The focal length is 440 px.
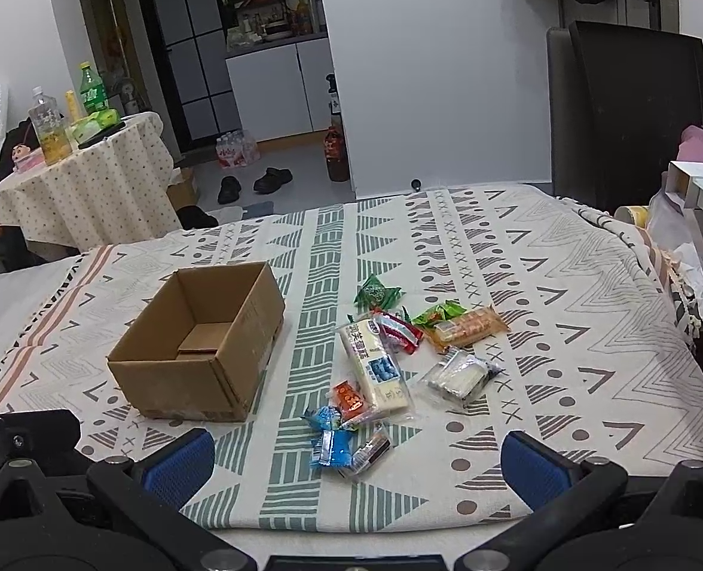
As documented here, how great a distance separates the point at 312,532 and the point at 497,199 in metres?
0.681

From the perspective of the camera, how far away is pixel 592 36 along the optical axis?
0.682m

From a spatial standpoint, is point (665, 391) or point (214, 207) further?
point (214, 207)

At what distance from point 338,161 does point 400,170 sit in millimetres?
481

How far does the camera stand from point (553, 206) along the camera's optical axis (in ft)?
2.363

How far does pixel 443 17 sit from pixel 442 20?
15 mm

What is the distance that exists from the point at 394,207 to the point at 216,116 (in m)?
2.999

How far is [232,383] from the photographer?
1.464 feet

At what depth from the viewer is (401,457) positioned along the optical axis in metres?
0.411

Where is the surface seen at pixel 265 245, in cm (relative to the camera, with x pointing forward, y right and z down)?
(86.2, -16.9, -8.0)

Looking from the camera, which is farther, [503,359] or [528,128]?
[528,128]

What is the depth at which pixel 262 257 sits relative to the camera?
83.0 centimetres

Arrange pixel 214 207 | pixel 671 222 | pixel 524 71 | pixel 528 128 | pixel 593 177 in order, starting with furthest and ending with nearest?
pixel 214 207 → pixel 528 128 → pixel 524 71 → pixel 593 177 → pixel 671 222

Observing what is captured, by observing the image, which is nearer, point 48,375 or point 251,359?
point 251,359

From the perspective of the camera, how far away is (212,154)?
10.415ft

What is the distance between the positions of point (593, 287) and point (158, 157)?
3.957 feet

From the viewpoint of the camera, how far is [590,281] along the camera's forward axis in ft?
1.845

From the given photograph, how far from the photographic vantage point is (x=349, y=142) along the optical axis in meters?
1.779

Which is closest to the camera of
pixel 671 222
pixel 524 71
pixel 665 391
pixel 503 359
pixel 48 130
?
pixel 665 391

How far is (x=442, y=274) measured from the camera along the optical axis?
0.665 m

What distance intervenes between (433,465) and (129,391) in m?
0.352

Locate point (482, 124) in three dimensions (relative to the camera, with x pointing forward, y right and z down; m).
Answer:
(1.703, 0.532, -0.673)

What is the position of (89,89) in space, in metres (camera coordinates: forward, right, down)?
(1.106, -0.798, -0.621)
